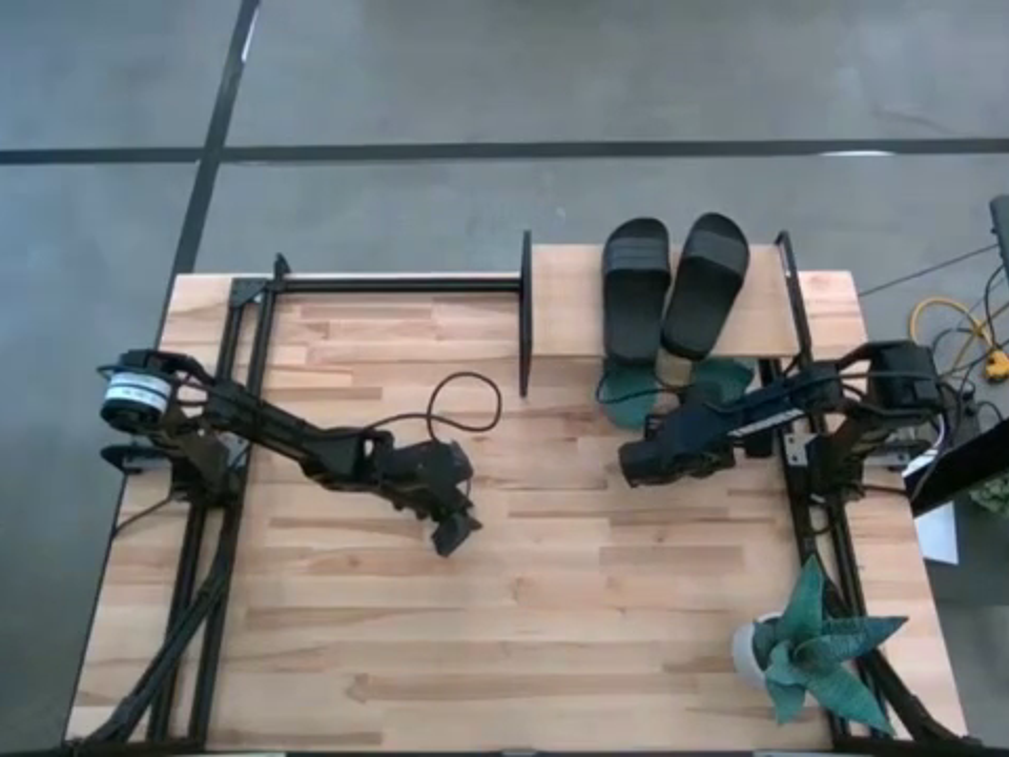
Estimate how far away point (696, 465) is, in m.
0.823
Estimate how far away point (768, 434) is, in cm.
94.4
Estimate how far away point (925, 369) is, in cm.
67.2
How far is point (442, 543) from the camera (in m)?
0.892
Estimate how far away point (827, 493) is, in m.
0.916
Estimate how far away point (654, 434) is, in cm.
100.7
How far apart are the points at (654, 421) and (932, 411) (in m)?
0.393
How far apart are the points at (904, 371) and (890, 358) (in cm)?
2.0
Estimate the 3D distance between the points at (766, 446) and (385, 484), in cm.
53.4
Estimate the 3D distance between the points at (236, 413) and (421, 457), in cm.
22.8
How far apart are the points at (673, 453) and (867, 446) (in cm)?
23.4
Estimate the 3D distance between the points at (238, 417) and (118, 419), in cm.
11.3
